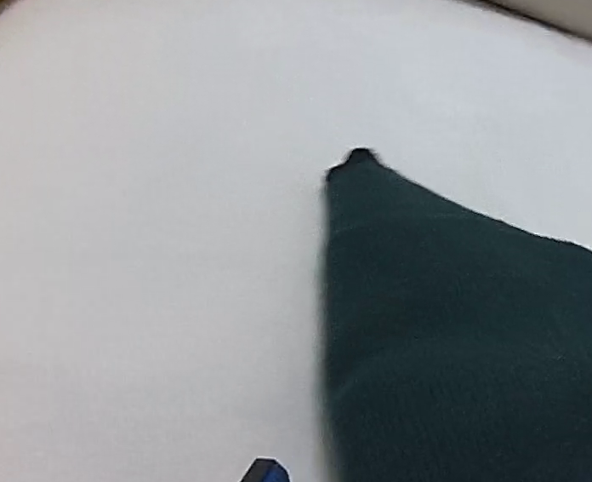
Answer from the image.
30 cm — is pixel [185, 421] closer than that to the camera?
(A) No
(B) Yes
B
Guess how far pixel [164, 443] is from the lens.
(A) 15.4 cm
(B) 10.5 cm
A
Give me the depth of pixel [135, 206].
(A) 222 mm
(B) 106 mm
A
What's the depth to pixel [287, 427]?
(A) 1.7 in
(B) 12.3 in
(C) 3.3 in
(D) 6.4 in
D
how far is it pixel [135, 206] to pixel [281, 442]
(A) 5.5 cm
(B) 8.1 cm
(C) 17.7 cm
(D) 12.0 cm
D
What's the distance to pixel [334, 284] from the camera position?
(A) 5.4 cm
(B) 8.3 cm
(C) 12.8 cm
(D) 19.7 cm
D
